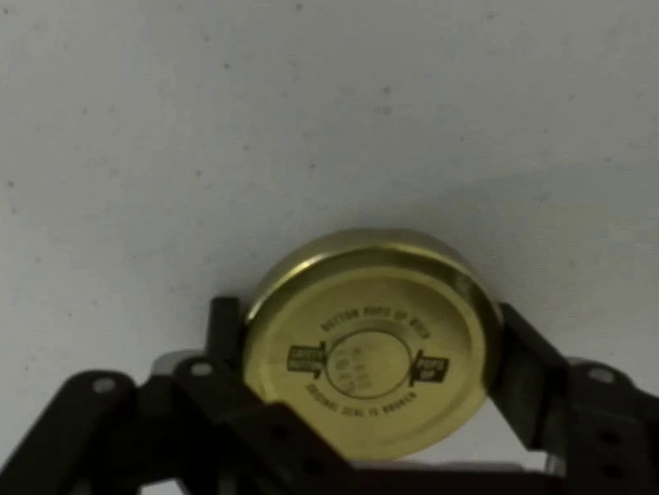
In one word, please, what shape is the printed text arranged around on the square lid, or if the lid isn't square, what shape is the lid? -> Round
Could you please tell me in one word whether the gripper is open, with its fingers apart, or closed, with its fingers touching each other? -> Open
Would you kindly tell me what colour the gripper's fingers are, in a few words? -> Mostly black
What's the z-distance of the surface at <20, 122> from the camera? -> 13.6 centimetres
How far from the camera would you say the surface at <467, 264> is? -> 15.3 centimetres
Which sits closer to the camera, the surface at <652, 482> or the lid at <368, 364>, in this frame? -> The surface at <652, 482>
